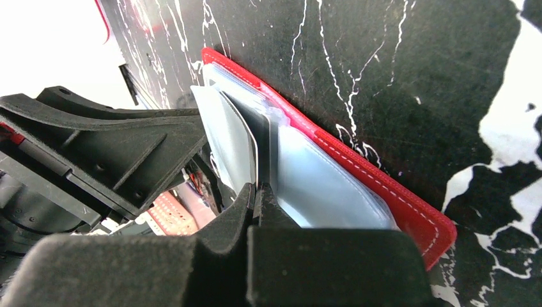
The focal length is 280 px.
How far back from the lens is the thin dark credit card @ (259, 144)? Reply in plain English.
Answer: 0.137 m or so.
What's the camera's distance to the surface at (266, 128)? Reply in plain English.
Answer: Roughly 0.130 m.
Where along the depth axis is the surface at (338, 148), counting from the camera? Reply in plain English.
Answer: About 0.107 m.
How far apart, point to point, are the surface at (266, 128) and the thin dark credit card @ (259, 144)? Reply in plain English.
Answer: Roughly 0.011 m.
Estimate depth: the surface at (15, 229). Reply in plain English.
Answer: Somewhere near 0.178 m.
